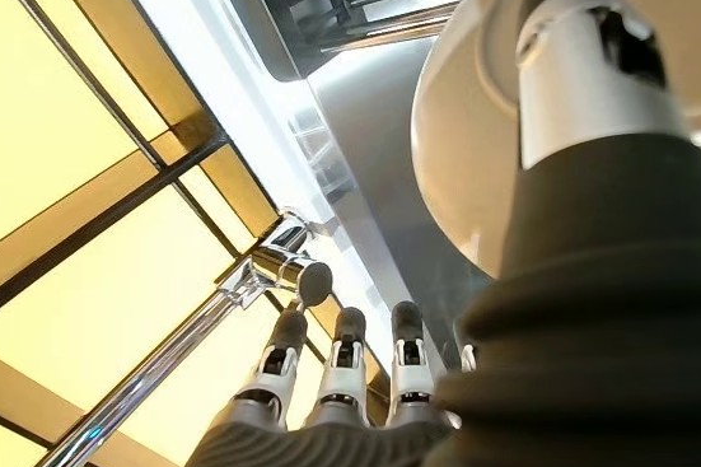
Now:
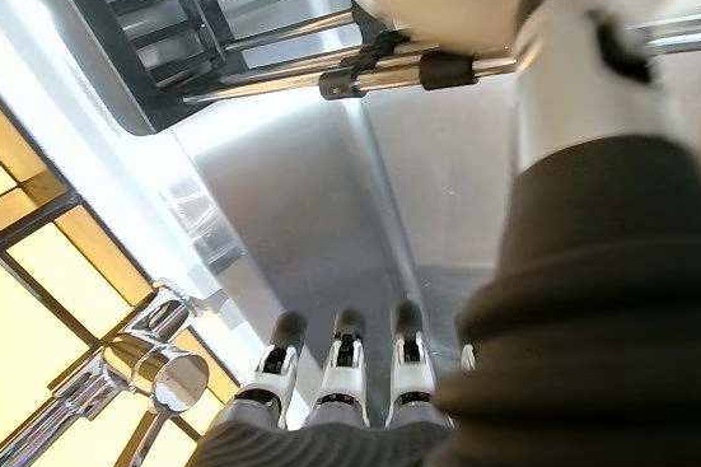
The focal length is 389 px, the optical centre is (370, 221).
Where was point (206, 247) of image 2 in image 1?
[325, 179]
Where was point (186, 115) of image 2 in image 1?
[321, 64]
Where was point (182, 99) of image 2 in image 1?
[320, 50]
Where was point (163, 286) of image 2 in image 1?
[288, 213]
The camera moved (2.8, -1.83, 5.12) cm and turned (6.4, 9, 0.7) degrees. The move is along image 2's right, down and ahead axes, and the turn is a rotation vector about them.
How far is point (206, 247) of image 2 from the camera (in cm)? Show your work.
Same point in image 1: (325, 179)
Lens distortion: small
Corrected for the turn = (325, 179) rotated by (-6.4, -9, -0.7) degrees = (262, 223)
Disparity in x = 262 - 206 = 56 px
Pixels from centre = 262 - 370 = -108 px
Depth = (focal length * move right - pixels from centre * move ahead) / disparity = (389 * 2.8 - (-108) * 5.12) / 56 = (1089.2 - (-552.96)) / 56 = 1642.16 / 56 = 29.3 cm
